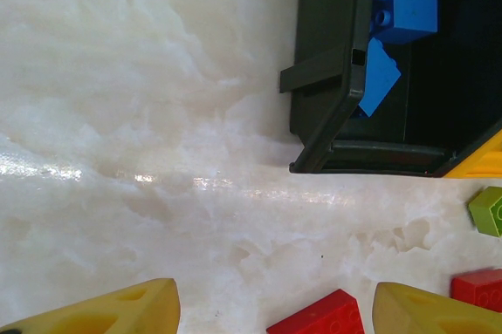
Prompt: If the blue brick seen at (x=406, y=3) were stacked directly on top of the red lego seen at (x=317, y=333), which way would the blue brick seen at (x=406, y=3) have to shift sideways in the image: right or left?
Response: Left

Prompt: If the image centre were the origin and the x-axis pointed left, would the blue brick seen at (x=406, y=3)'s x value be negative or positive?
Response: Negative

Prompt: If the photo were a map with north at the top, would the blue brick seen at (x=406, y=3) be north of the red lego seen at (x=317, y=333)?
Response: Yes

